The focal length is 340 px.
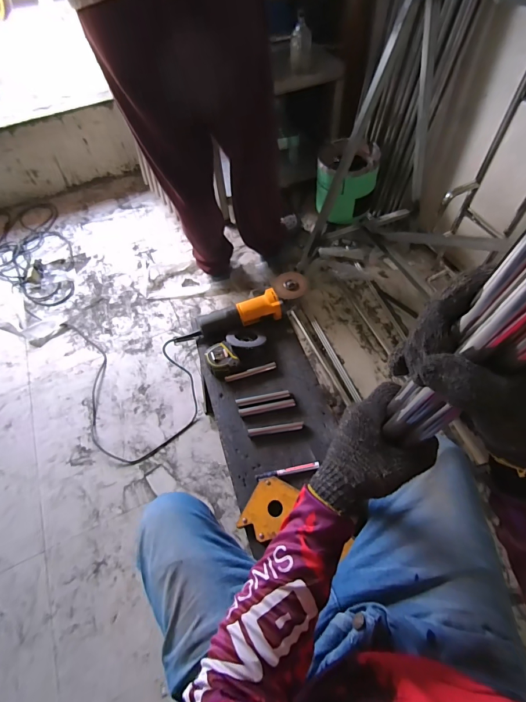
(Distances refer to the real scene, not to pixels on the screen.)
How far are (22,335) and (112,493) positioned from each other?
2.507 feet

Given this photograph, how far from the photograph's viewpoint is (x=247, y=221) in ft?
4.025

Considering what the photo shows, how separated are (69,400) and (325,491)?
3.811ft

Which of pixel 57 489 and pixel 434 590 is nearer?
pixel 434 590

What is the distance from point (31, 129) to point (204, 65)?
1.210 meters

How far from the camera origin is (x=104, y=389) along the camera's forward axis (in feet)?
4.093

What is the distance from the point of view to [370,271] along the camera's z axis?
4.793 feet

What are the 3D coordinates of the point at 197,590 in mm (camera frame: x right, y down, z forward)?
(-93, 337, 479)

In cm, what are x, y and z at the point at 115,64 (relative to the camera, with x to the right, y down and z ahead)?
(-34.7, -67.4, 79.8)

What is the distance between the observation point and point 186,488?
105.5cm

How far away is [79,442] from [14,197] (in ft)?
4.607

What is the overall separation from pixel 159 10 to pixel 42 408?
3.973 ft

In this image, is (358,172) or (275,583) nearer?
(275,583)

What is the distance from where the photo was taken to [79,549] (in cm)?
97.6

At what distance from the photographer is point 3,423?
1.185 m

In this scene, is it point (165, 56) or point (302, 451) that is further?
point (165, 56)

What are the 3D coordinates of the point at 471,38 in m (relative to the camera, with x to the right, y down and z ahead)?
(0.629, -0.945, 1.026)

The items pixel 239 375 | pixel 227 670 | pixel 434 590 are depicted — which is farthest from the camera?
pixel 239 375

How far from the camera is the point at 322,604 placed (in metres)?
0.354

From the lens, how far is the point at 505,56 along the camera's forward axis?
971 mm

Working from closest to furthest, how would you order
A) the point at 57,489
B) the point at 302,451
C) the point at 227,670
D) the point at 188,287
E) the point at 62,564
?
the point at 227,670, the point at 302,451, the point at 62,564, the point at 57,489, the point at 188,287

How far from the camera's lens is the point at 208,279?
1504mm

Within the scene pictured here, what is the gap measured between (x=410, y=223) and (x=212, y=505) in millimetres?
1297
